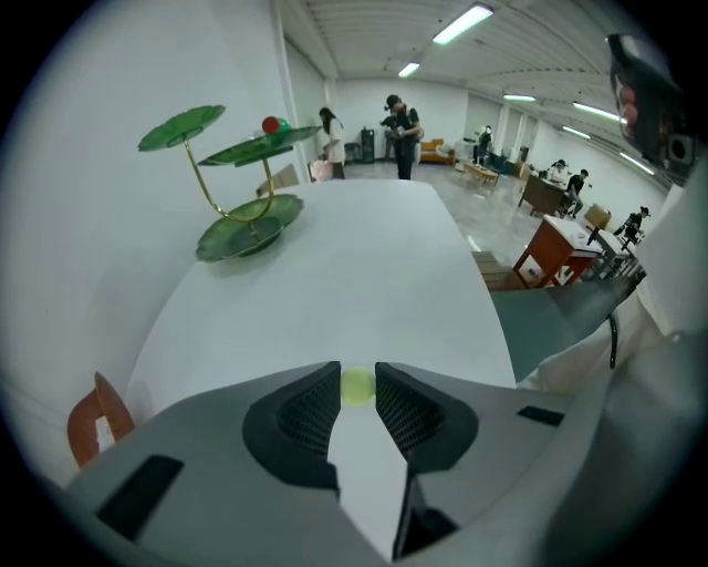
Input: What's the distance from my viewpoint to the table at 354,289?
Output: 9.1 in, roughly.
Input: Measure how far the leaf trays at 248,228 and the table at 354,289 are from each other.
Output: Estimated: 12.0 in.
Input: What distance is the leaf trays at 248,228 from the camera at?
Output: 13.4 in from the camera.
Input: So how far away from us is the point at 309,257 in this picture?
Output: Roughly 11.1 in.
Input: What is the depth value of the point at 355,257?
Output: It's 10.7 in away.
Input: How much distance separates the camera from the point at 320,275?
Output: Estimated at 9.9 in.
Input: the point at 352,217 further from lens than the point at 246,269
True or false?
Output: True
